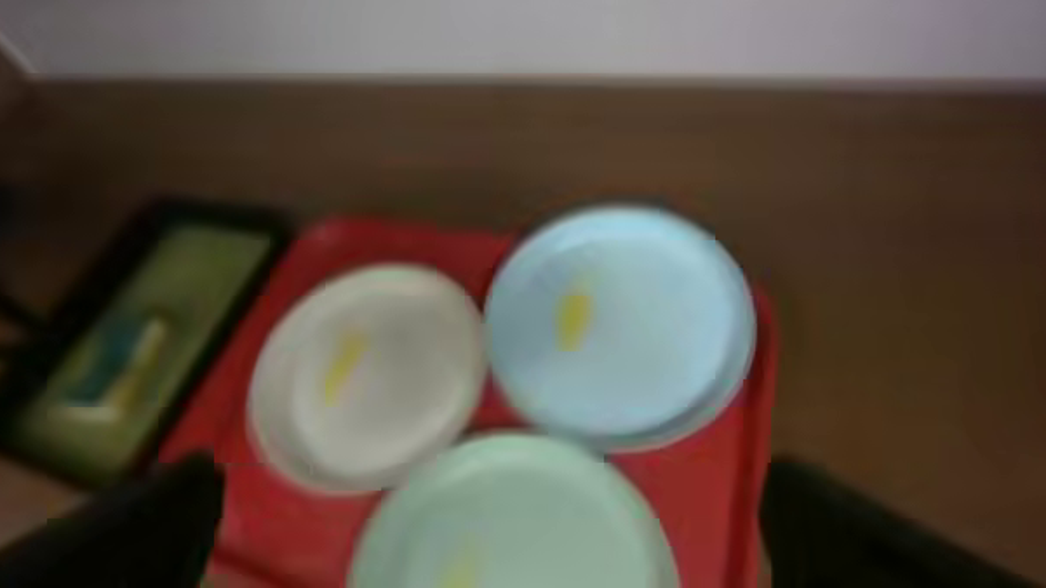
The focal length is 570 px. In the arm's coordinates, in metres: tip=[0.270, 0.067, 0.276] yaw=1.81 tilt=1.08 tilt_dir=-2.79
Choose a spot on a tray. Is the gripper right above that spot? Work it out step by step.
Tray: at (289, 529)
Where the gripper would land: below the image
Gap right in the image ≈ -0.197 m
Gap up in the image ≈ 0.057 m
Image right, in the arm's axes = (cos(yaw), sin(yaw)) = (cos(1.81), sin(1.81)) = (-0.237, 0.972)
Image up, in the arm's axes = (-sin(yaw), cos(yaw)) = (-0.972, -0.237)
Move = gap right × image right + gap up × image up = -0.197 × (-0.237, 0.972) + 0.057 × (-0.972, -0.237) = (-0.009, -0.205) m
Target = tip + move = (0.270, 0.067) + (-0.009, -0.205) = (0.261, -0.138) m
Distance to move = √((-0.009)² + (-0.205)²) = 0.205 m
Lined up (within 0.02 m)? 0.205 ≥ 0.02, so no
